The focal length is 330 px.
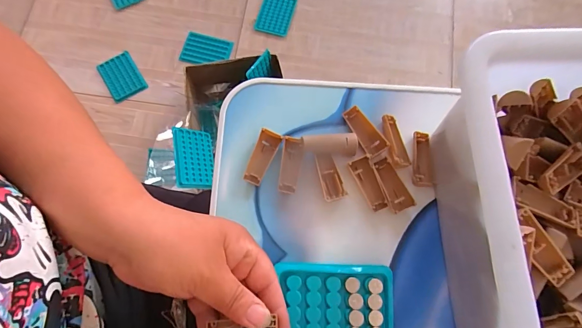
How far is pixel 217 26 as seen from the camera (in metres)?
0.96

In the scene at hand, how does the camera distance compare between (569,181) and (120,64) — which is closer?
(569,181)

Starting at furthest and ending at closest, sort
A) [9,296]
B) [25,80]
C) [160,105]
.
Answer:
1. [160,105]
2. [25,80]
3. [9,296]

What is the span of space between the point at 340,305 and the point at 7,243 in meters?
0.22

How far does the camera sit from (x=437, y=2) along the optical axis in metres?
1.03

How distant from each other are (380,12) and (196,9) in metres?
0.54

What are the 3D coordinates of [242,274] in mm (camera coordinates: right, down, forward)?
(-35, 79, 237)

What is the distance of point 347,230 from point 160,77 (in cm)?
79.1

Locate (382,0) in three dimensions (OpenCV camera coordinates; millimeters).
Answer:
(277, -492, 996)

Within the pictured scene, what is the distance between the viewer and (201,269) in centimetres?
20.5

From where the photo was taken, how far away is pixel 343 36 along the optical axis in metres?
0.96

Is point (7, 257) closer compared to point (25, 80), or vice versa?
point (7, 257)

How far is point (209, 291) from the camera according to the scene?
21.1 centimetres

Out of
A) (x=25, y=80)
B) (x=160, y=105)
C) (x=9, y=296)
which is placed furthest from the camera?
(x=160, y=105)

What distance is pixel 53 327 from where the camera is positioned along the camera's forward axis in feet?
0.65

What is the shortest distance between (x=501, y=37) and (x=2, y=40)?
1.135ft

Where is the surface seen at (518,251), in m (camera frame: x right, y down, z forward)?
(0.123, 0.048, 0.179)

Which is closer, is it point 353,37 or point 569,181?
point 569,181

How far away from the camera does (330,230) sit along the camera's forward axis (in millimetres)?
291

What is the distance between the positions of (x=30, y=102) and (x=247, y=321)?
0.21 m

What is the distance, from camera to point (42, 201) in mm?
216

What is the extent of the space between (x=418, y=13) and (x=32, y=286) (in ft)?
3.66

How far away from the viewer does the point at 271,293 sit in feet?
0.79
